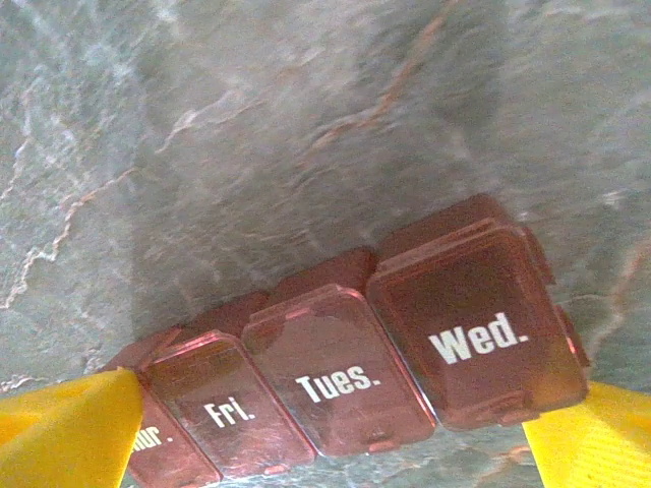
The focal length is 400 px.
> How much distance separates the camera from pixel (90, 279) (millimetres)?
approx. 112 millimetres
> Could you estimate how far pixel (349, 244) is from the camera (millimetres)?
approx. 91 millimetres
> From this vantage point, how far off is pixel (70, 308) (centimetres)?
approx. 11.8 centimetres
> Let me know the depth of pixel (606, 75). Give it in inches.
approx. 2.7 inches
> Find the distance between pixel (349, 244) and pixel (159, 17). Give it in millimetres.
approx. 62 millimetres
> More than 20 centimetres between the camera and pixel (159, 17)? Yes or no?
no
